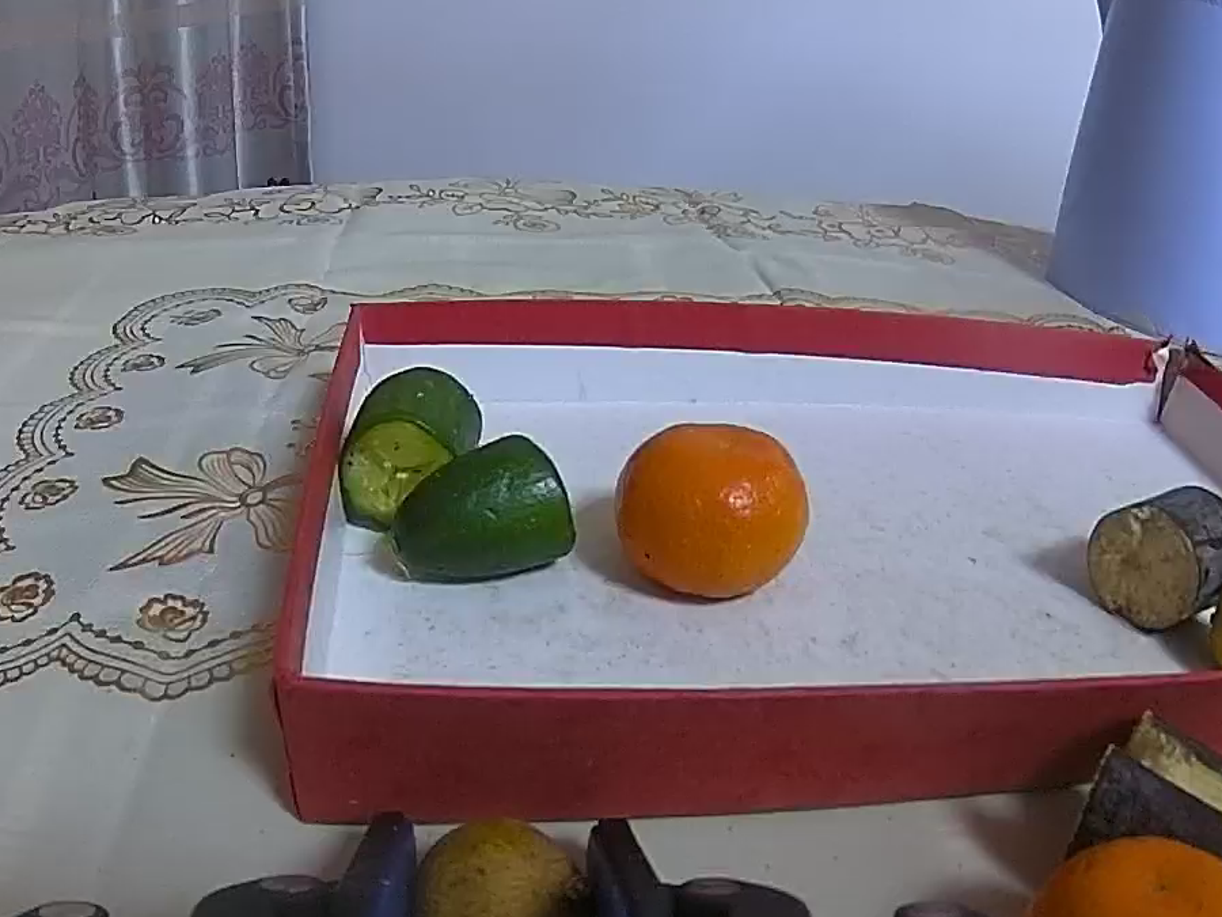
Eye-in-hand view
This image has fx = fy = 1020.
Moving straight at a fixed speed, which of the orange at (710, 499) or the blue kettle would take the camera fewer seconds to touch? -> the orange
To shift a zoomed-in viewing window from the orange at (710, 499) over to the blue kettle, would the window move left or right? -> right
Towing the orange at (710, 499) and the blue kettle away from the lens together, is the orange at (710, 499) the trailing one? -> yes
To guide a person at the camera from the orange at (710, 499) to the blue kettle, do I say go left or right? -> right
